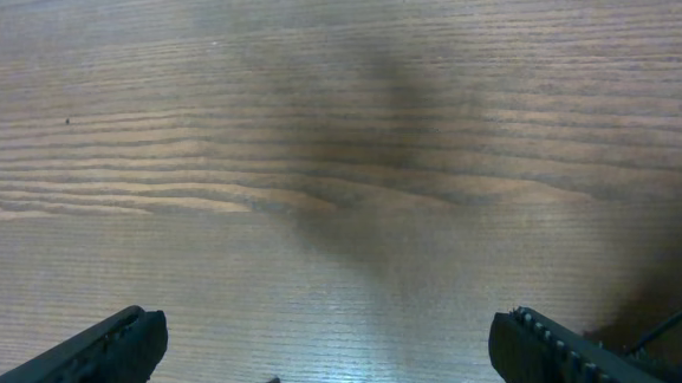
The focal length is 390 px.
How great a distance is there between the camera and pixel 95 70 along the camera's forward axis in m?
0.307

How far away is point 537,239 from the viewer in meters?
0.239

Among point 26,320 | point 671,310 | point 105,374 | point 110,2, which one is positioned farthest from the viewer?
point 110,2

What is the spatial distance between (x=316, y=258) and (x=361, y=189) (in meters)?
0.054

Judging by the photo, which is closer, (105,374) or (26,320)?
(105,374)

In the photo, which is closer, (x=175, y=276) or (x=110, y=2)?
(x=175, y=276)

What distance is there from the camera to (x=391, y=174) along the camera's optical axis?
0.847 feet

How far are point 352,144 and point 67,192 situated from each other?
0.219m

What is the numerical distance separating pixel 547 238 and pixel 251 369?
0.202 m

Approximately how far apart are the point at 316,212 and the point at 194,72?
0.148 meters

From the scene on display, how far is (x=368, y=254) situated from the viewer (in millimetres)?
248

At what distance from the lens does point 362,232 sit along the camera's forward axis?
25.2 centimetres

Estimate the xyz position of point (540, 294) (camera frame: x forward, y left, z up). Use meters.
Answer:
(0.231, -0.119, -0.062)

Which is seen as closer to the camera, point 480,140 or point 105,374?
point 105,374

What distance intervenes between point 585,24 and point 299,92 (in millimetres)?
204

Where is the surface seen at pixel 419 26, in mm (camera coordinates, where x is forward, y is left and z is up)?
(282, -57, 120)

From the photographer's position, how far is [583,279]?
23.0 cm

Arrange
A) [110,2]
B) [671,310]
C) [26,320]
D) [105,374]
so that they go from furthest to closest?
1. [110,2]
2. [26,320]
3. [671,310]
4. [105,374]

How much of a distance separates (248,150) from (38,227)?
0.171 metres

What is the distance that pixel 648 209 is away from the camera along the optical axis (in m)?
0.235

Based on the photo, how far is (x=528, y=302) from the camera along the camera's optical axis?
9.09 inches

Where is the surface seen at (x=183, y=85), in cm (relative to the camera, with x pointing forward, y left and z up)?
(29.3, 12.2, 8.2)

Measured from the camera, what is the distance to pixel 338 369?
9.21 inches
